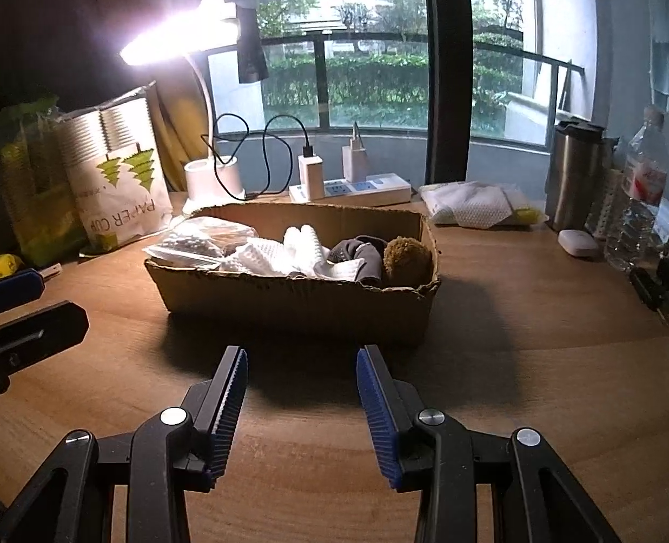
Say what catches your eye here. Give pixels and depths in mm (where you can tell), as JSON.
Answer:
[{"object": "water bottle", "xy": [635, 198]}, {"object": "brown sponge", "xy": [405, 253], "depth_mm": 274}, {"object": "steel flask", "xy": [573, 178], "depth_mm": 383}, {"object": "shallow cardboard box", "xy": [296, 299], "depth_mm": 261}, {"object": "folded cloth", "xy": [472, 207], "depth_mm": 441}, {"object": "white towel", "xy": [296, 248], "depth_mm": 305}]

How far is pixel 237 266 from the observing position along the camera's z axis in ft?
0.880

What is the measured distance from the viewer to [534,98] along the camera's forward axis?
66.93 inches

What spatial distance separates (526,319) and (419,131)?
499 mm

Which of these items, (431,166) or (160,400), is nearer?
(160,400)

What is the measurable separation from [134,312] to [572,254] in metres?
0.557

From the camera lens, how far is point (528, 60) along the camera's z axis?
5.084ft

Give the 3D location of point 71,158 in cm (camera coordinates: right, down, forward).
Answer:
(-35.4, -15.6, 32.9)

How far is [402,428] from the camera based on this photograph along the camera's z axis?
7.5 centimetres

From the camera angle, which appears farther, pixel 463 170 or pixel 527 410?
pixel 463 170

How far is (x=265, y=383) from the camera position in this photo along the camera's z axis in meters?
0.252

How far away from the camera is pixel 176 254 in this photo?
10.91 inches

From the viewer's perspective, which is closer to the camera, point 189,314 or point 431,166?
point 189,314

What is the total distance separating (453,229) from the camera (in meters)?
0.449

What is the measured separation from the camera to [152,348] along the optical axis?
0.276m

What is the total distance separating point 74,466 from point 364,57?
0.703m

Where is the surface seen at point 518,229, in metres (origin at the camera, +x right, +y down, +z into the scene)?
(0.280, -0.061, 0.445)

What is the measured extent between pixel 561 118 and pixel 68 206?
250.5 centimetres
